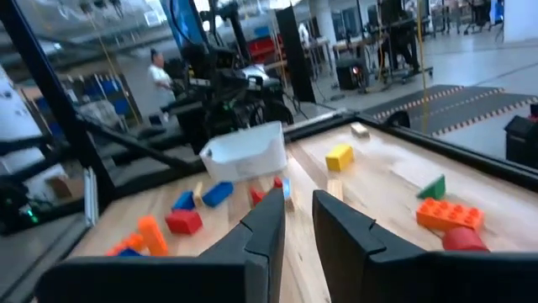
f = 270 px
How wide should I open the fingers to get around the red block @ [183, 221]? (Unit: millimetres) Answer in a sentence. The real width of the red block @ [183, 221] is roughly 42 millimetres.
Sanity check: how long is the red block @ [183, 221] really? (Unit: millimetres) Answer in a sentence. At its longest, the red block @ [183, 221] measures roughly 67 millimetres.
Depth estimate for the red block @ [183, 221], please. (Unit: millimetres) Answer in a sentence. Along the camera's viewing axis, the red block @ [183, 221] is 466 millimetres out.
